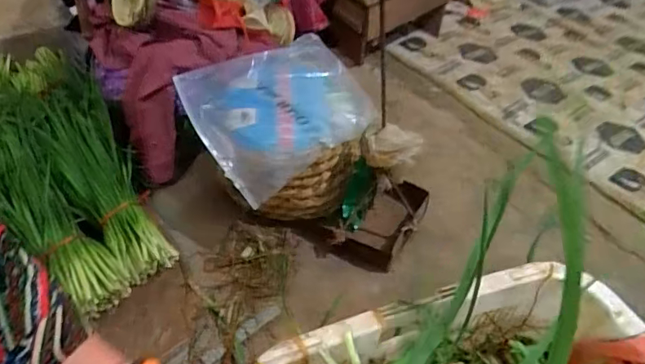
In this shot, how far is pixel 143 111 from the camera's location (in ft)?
3.565

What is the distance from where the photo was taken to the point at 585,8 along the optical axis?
231.1 cm

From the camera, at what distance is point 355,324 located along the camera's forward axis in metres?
0.580

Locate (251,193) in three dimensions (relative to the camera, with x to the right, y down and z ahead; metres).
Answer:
(-0.144, 0.024, 1.012)

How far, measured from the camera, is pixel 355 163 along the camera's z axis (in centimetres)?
117.9

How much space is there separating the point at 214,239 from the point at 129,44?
0.466 meters

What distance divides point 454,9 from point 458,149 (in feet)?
2.923

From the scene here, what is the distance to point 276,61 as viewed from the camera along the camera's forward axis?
1.182 metres

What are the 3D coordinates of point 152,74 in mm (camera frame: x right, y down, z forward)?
(-359, -227, 1048)

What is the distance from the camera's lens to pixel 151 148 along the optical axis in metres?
1.128

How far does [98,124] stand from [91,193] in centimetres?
17.0

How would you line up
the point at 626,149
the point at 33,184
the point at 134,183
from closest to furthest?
the point at 33,184 < the point at 134,183 < the point at 626,149

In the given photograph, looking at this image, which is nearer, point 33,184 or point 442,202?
point 33,184

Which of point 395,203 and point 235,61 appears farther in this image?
point 395,203

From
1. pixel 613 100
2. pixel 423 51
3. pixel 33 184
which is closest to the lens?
pixel 33 184

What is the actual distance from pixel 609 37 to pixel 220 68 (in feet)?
5.418

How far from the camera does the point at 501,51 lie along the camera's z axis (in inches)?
75.25

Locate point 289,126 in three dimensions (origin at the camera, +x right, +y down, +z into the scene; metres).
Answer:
(-0.071, -0.115, 1.066)

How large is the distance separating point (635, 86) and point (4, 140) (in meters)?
1.886

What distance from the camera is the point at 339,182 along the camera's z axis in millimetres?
1149

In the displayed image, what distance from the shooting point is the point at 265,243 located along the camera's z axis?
111.2cm

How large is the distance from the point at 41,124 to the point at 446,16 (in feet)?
5.387

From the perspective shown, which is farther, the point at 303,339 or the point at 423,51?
the point at 423,51
